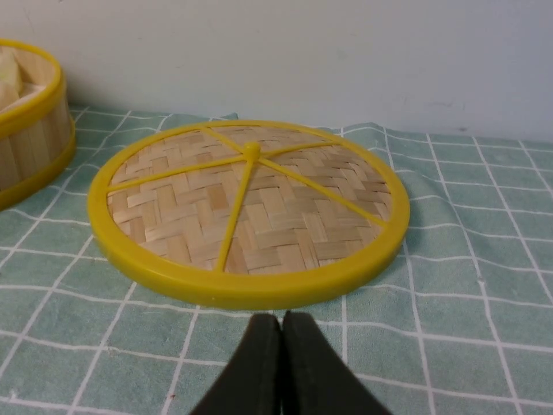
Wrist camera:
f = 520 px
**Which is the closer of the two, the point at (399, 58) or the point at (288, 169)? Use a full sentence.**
From the camera's viewpoint, the closer of the point at (399, 58) and the point at (288, 169) is the point at (288, 169).

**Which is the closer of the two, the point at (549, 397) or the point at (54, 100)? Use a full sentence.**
From the camera's viewpoint, the closer of the point at (549, 397) and the point at (54, 100) is the point at (549, 397).

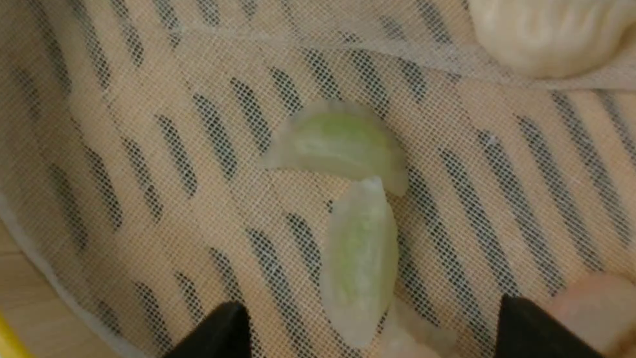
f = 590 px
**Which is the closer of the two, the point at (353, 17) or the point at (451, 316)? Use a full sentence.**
From the camera's viewpoint, the closer of the point at (353, 17) and the point at (451, 316) is the point at (451, 316).

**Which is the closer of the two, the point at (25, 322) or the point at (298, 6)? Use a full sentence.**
From the camera's viewpoint, the closer of the point at (25, 322) and the point at (298, 6) is the point at (25, 322).

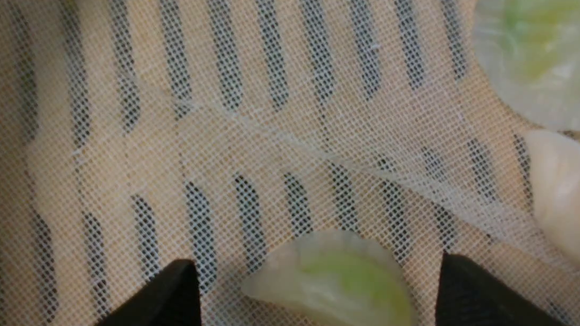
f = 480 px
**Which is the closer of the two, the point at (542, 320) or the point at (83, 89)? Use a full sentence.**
From the camera's viewpoint, the closer of the point at (542, 320) and the point at (83, 89) is the point at (542, 320).

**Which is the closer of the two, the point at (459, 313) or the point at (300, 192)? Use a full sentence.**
From the camera's viewpoint, the closer of the point at (459, 313) and the point at (300, 192) is the point at (459, 313).

